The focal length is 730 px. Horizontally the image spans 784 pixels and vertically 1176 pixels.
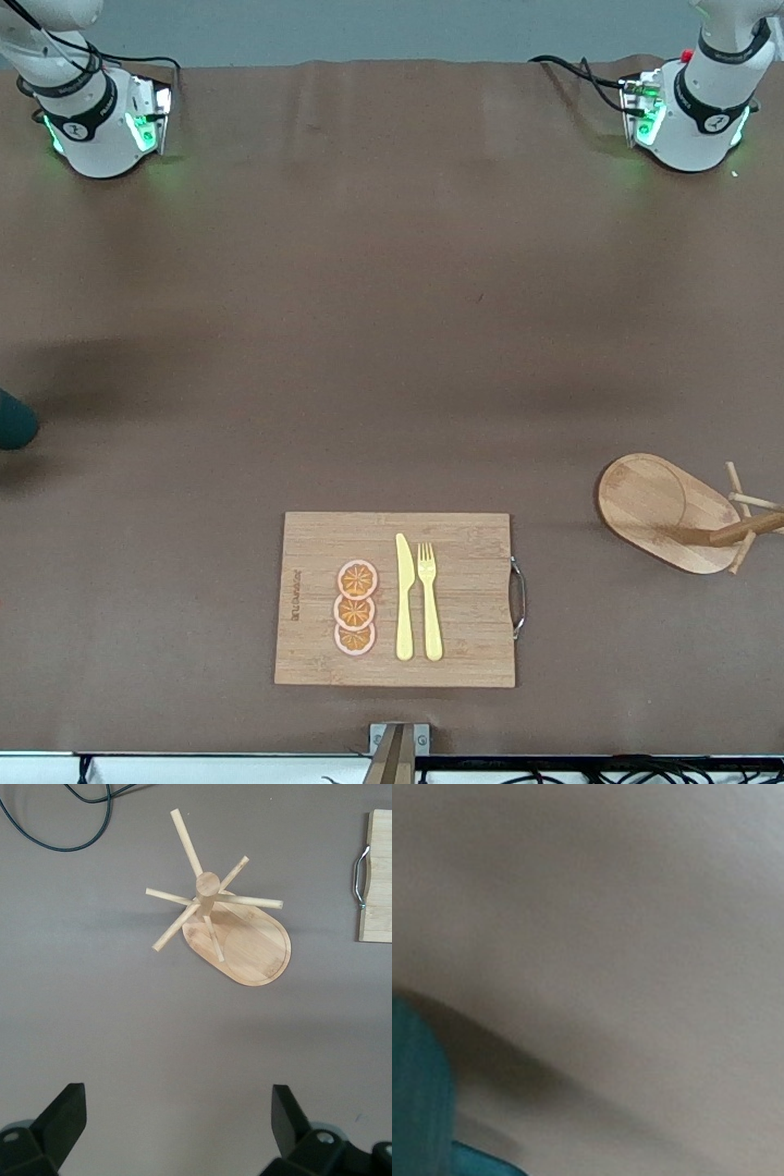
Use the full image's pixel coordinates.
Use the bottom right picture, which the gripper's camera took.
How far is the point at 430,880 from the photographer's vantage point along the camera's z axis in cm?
18.5

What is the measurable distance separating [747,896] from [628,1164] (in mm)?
80

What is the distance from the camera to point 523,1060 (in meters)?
0.199

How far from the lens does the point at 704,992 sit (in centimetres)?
19.1

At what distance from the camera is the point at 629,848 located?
18.1 centimetres

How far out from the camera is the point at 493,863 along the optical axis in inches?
7.22

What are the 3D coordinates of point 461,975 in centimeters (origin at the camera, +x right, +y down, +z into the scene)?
(-3.4, -0.1, 19.3)

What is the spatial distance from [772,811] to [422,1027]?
10.3 centimetres

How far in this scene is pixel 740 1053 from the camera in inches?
7.71

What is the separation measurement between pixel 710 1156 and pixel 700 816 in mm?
91

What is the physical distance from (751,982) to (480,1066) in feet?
0.246

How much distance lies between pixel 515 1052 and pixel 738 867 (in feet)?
0.246

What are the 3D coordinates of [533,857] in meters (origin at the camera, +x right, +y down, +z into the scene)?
(-0.014, -0.031, 0.183)

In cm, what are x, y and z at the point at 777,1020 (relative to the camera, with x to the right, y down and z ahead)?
(4.7, 1.0, 19.3)

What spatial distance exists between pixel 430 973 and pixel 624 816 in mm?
65

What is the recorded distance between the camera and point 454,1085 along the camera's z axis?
0.661ft

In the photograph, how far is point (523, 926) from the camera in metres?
0.188

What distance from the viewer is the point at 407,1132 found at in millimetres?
146
